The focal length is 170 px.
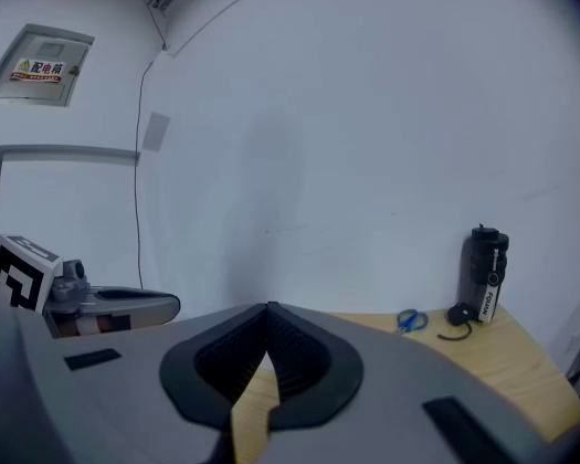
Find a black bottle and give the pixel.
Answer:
(487, 274)

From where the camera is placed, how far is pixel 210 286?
62.4cm

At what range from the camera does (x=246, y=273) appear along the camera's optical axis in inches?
21.08

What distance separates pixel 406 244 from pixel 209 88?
0.837 meters

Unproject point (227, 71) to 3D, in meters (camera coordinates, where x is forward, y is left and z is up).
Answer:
(0.437, 0.218, 0.599)

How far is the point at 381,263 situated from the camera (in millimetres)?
376

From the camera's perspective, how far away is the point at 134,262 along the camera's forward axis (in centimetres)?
57.1

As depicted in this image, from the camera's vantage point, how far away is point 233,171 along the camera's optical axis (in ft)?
1.623

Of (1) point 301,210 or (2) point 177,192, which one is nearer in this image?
(1) point 301,210

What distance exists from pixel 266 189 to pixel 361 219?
0.262m

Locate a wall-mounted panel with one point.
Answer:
(41, 64)

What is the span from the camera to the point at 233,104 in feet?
1.484

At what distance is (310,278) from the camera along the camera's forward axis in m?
0.452

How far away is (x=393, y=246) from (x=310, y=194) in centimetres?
23.2

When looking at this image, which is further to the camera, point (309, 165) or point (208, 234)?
point (208, 234)

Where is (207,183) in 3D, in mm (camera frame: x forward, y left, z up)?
(547, 300, 175)

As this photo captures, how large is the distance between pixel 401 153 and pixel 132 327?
0.523 m

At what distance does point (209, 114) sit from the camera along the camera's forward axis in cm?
49.9

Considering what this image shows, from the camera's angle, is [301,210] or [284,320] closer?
[284,320]
